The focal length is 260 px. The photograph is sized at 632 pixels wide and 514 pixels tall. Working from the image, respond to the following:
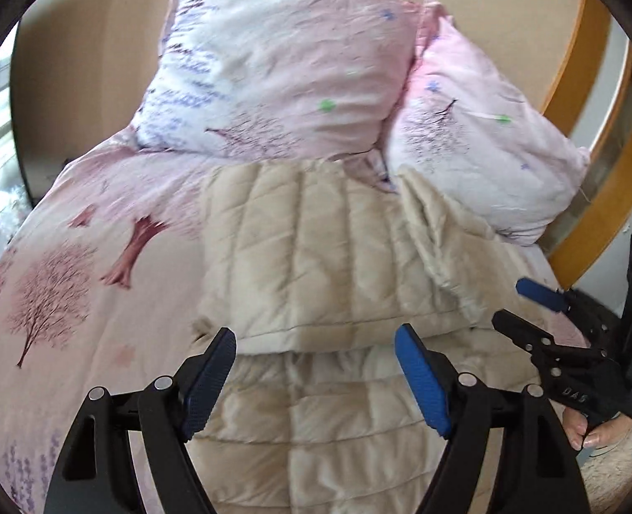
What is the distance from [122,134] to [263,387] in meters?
0.422

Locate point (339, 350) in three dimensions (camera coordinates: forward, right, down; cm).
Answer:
(17.7, 1.7, 6.8)

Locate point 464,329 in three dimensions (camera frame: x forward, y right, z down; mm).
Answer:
(224, 152, 73)

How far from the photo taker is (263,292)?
16.1 centimetres

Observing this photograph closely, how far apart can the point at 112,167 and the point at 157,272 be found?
221 millimetres

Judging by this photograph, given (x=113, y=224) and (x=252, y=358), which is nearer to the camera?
(x=252, y=358)

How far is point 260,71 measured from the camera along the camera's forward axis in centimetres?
26.8

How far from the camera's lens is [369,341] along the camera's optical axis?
6.62 inches

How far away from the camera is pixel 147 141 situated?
11.79 inches

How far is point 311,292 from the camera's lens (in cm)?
16.3

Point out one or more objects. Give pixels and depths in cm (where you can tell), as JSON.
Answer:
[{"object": "pillows", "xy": [276, 74], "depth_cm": 27.4}, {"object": "beige puffer jacket", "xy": [318, 275], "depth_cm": 17.2}, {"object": "bed", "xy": [88, 283]}]

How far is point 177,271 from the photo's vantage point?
0.652 feet

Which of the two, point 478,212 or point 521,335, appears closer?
point 521,335

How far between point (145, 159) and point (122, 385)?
30.9 cm

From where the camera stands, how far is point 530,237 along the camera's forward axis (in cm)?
47.2

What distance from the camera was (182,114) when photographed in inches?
11.04

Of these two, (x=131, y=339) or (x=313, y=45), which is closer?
(x=131, y=339)

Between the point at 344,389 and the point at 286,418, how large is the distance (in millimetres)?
46
